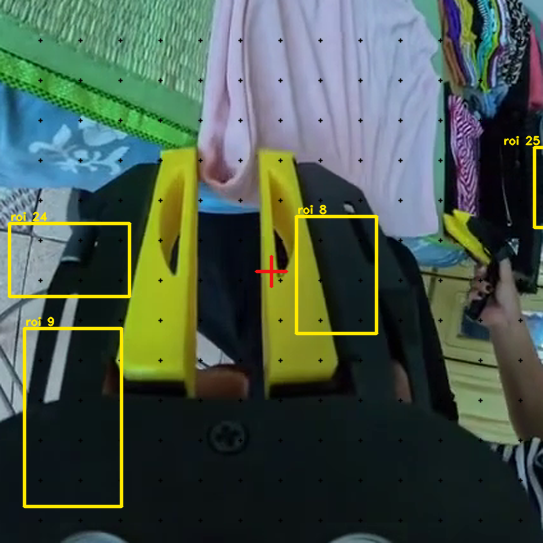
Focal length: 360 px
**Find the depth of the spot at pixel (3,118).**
around 15.5 cm

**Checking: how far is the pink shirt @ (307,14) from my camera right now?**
around 29.4 cm

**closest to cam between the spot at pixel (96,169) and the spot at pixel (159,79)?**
the spot at pixel (159,79)

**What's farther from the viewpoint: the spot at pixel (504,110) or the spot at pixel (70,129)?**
the spot at pixel (504,110)

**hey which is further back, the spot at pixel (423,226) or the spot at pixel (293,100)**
the spot at pixel (423,226)

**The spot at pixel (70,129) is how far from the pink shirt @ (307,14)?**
around 25.9 cm

